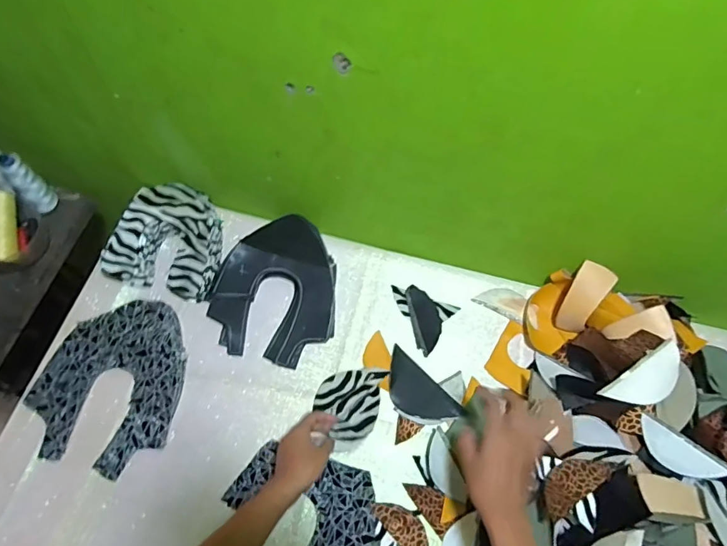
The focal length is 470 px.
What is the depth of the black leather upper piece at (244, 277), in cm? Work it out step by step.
Edges: (289, 214), (289, 368)
Real span: about 23.9 cm
Apparent span = 368 - 214 = 154 px
Distance = focal length * real span / apparent span = 470 * 23.9 / 154 = 72.9 cm
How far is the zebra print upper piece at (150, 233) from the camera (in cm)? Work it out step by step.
Edges: (113, 229), (222, 258)
Real span: about 17.9 cm
Apparent span = sqrt((222 - 113)^2 + (258 - 229)^2) = 113 px
Distance = focal length * real span / apparent span = 470 * 17.9 / 113 = 74.5 cm
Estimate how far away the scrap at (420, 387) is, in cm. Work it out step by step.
Edges: (393, 349), (464, 414)
Real span: about 13.9 cm
Apparent span = sqrt((464 - 393)^2 + (414 - 349)^2) = 96 px
Distance = focal length * real span / apparent span = 470 * 13.9 / 96 = 68.1 cm
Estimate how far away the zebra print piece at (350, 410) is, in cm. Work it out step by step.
Edges: (312, 405), (380, 405)
Real span: about 9.6 cm
Apparent span = 380 - 312 = 68 px
Distance = focal length * real span / apparent span = 470 * 9.6 / 68 = 66.4 cm
